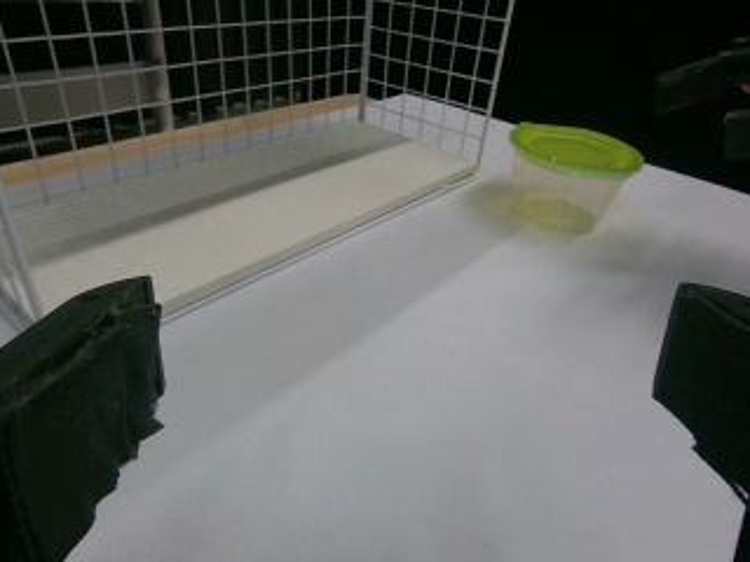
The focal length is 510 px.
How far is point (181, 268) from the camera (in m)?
0.30
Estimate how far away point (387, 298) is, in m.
0.32
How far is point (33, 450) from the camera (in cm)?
5.7
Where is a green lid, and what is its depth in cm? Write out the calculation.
Location: (577, 151)
Edge pixels: (513, 143), (641, 157)
Size in the image = √((641 - 513)² + (157 - 143)²) = 129 px
Real size ≈ 10.3 cm
Distance from the camera = focal length · real size / size in the image = 510 · 10.3 / 129 = 40.7 cm
